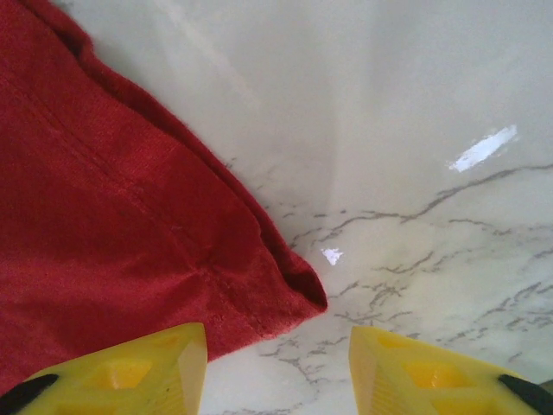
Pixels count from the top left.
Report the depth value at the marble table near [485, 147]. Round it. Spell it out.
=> Eight centimetres.
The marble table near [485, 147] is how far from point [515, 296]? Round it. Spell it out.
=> Five centimetres.
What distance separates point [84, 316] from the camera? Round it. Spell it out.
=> Thirteen centimetres.
